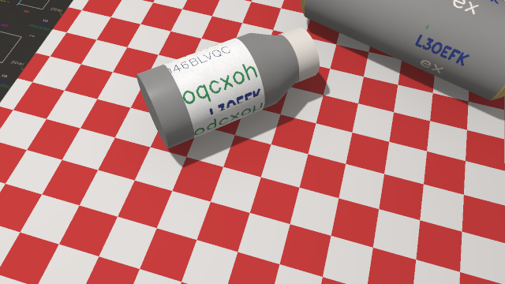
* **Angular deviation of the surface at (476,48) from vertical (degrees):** 34°
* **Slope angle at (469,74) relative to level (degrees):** 89°
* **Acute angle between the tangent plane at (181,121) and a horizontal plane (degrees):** 63°
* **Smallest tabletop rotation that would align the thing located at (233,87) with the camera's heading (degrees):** 60°
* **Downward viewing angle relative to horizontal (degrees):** 59°
